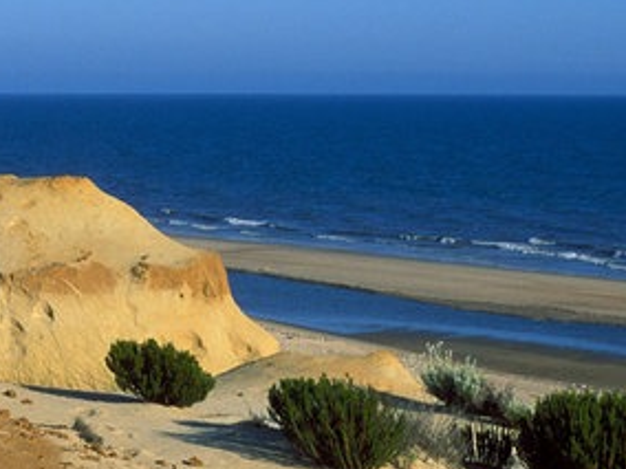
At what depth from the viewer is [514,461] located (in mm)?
14750

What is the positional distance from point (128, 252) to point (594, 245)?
1277 inches

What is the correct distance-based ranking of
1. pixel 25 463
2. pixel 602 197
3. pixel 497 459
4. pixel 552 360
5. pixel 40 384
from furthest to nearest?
pixel 602 197 > pixel 552 360 > pixel 40 384 > pixel 497 459 > pixel 25 463

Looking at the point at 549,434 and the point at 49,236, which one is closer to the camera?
the point at 549,434

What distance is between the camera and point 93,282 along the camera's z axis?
21.1 meters

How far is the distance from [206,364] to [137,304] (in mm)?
1317

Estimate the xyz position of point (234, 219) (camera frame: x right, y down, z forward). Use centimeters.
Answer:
(-315, -62, 6103)

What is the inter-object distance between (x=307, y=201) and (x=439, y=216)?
8932mm

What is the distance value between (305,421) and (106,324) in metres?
8.11

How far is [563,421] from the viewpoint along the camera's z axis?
43.5 ft

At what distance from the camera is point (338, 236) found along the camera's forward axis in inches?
2164

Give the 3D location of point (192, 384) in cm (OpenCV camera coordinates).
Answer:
(-127, 158, 1595)

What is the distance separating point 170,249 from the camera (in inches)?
886

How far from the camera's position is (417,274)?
139ft

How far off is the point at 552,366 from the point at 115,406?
14.1 m

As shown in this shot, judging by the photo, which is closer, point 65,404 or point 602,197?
point 65,404

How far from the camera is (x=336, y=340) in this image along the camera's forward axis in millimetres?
28839

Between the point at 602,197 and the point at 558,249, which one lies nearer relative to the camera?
the point at 558,249

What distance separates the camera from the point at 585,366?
28.0 meters

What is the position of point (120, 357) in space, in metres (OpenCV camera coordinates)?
(-2.07, 1.32, 16.18)

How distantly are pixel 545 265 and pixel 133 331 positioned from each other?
27248 mm

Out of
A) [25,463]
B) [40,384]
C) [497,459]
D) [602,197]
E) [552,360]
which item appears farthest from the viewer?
[602,197]

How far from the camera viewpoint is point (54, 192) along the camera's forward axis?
74.1 feet
